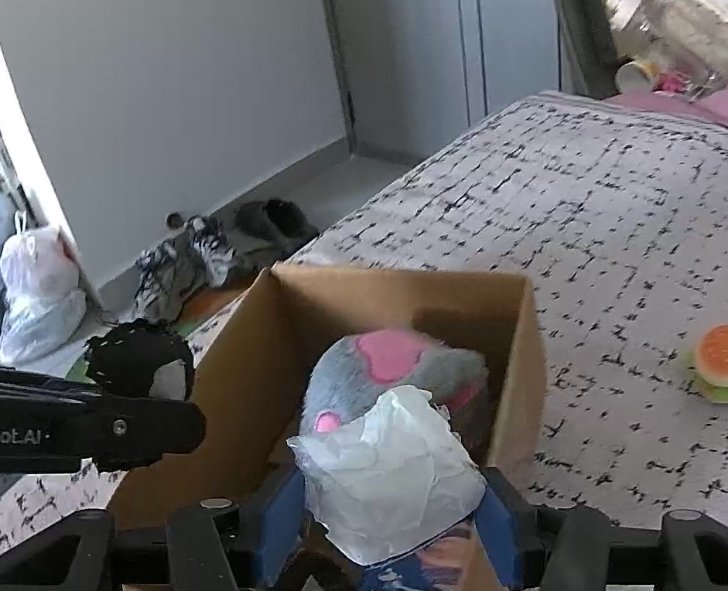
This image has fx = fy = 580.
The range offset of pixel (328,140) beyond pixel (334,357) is 149 centimetres.
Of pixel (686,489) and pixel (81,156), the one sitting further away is pixel (81,156).
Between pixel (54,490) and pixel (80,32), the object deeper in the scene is pixel (80,32).
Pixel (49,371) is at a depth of 122 centimetres.
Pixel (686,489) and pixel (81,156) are 132 centimetres apart.
